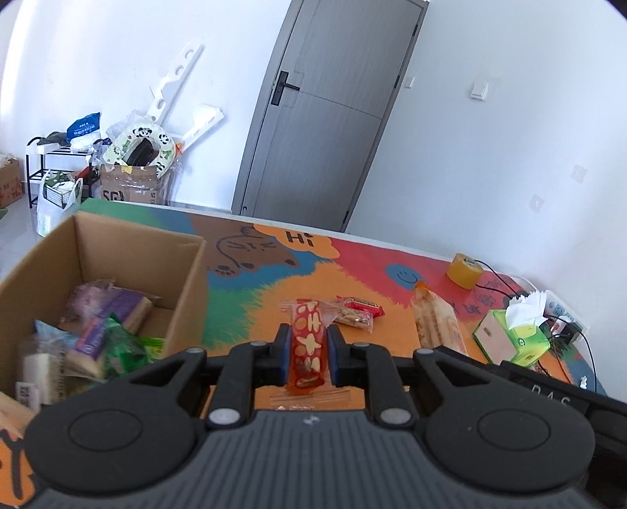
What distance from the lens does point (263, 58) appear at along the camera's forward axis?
4.677ft

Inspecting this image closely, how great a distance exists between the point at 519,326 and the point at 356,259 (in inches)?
12.46

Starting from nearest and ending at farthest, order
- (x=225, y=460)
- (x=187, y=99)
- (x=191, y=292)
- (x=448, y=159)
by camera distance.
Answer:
1. (x=225, y=460)
2. (x=191, y=292)
3. (x=448, y=159)
4. (x=187, y=99)

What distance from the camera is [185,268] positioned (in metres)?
0.260

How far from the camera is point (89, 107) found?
50.83 inches

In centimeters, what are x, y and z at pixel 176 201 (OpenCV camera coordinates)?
(-91.4, -41.3, 182.0)

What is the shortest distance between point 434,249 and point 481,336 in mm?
896

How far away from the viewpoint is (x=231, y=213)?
1.957m

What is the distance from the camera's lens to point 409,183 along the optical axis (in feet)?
4.881

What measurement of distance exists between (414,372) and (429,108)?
1.657m

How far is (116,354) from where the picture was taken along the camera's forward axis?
0.164m

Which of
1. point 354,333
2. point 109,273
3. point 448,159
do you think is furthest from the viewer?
point 448,159

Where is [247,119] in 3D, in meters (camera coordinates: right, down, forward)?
(-0.386, -0.882, 1.627)

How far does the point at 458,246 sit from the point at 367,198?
0.945m

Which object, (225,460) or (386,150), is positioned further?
(386,150)

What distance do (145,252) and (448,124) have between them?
143.3 centimetres

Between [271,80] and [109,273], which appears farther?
[271,80]

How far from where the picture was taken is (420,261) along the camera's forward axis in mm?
620

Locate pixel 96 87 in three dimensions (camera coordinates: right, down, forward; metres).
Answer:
(-1.377, -1.125, 1.230)

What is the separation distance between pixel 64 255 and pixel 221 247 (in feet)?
0.814

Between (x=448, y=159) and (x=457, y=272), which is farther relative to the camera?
(x=448, y=159)

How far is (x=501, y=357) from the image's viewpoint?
14.11 inches

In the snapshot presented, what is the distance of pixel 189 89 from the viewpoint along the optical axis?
1.428 meters
